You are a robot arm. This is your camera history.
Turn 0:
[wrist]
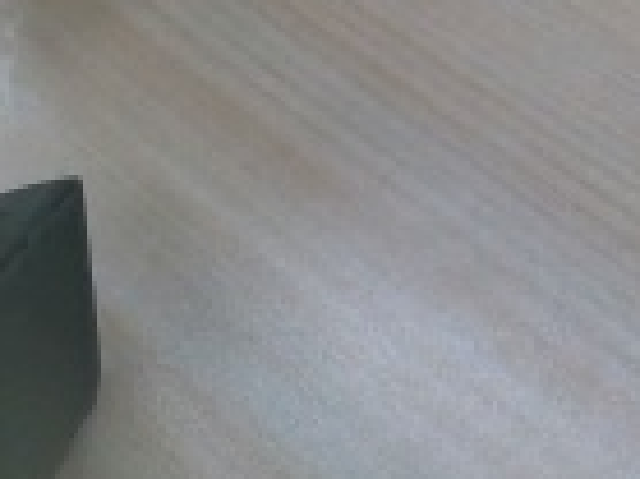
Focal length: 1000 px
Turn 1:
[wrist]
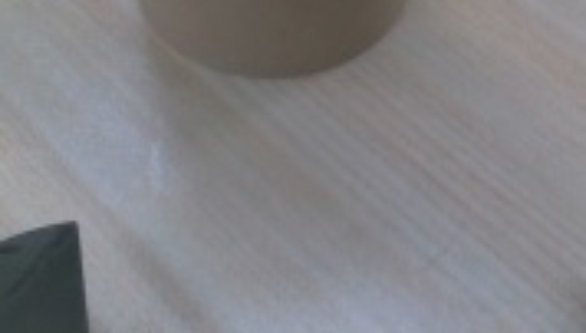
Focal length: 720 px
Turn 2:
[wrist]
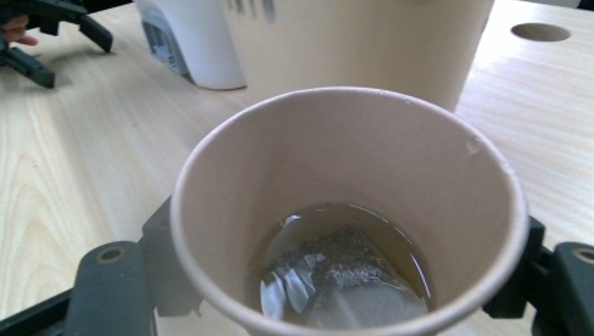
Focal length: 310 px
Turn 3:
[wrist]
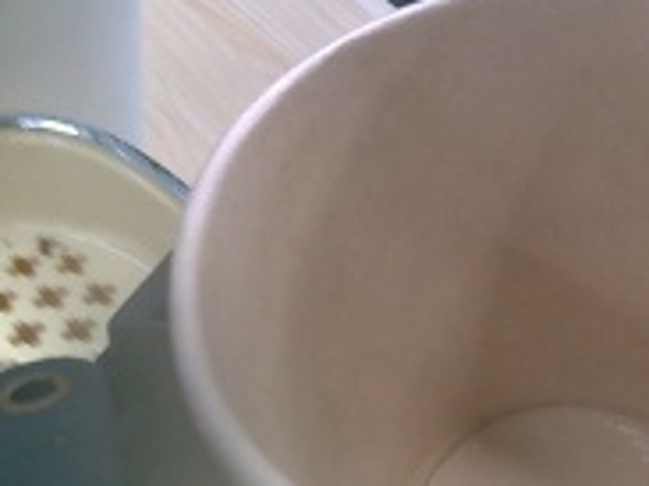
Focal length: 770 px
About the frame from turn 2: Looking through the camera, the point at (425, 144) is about 4 inches away.
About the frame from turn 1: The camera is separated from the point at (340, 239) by 5 inches.
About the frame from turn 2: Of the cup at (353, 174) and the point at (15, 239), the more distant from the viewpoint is the point at (15, 239).
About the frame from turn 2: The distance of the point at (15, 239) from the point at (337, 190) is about 7 inches.
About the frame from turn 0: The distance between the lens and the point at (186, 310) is 4 inches.
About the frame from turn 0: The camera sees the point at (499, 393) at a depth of 4 inches.
